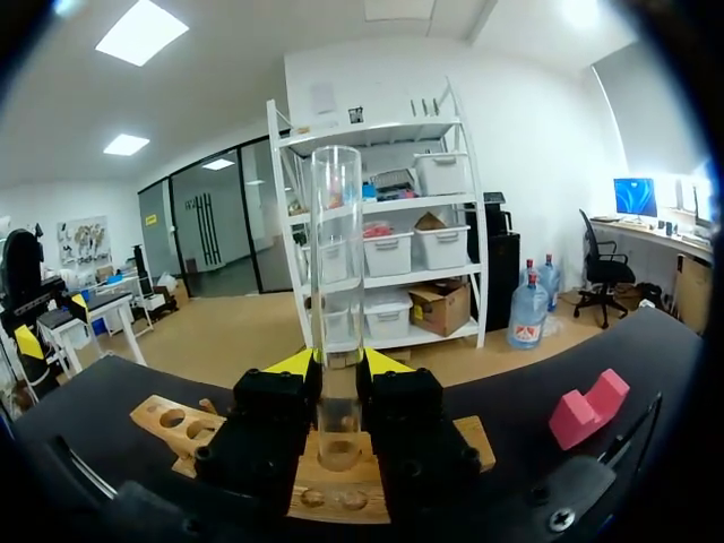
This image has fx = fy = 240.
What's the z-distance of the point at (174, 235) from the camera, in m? About 3.423 meters.
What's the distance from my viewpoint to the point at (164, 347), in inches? About 74.2 inches.
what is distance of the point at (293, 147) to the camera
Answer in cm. About 137.1 centimeters.
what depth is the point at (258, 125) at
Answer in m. About 2.920 meters.
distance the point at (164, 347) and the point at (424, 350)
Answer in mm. About 2517 millimeters.
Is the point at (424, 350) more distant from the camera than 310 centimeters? No.
